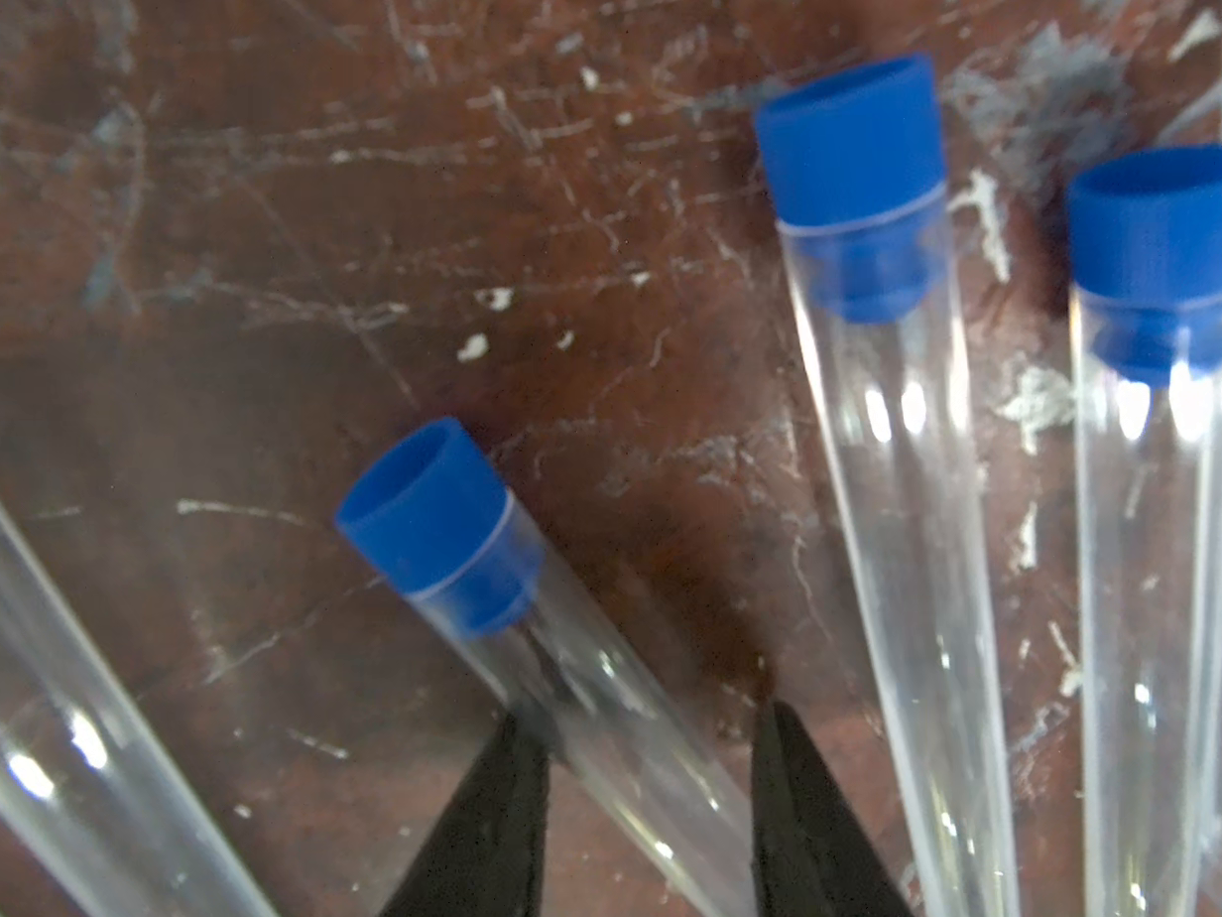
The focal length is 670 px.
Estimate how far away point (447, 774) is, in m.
0.099
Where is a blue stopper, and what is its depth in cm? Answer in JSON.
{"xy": [1161, 209], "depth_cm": 6.0}
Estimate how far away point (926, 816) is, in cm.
10.4
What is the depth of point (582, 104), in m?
0.066
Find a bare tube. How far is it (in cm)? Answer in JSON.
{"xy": [51, 759], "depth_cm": 9.3}
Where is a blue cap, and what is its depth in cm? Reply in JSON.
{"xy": [454, 528], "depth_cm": 7.0}
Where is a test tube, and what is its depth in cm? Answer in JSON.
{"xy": [547, 652], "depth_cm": 8.7}
